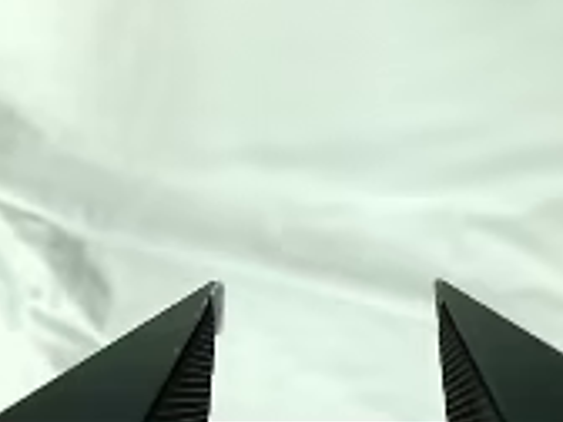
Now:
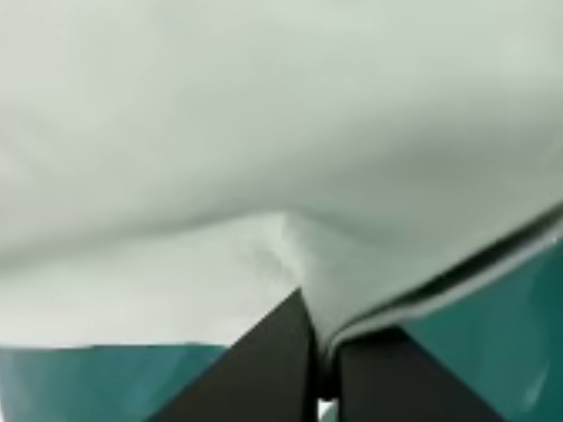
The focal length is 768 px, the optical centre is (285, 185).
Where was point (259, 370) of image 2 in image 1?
on the gripper
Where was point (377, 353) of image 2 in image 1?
on the gripper
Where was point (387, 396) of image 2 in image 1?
on the gripper
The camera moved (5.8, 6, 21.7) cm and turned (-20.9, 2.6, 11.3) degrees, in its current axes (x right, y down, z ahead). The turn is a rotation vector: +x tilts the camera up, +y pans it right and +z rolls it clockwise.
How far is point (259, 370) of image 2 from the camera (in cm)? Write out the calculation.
Match in image 1: it moves with the camera, so can't triangulate
Estimated depth ≈ 12.2 cm
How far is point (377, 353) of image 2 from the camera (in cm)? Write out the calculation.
Match in image 1: it moves with the camera, so can't triangulate
Estimated depth ≈ 12.7 cm
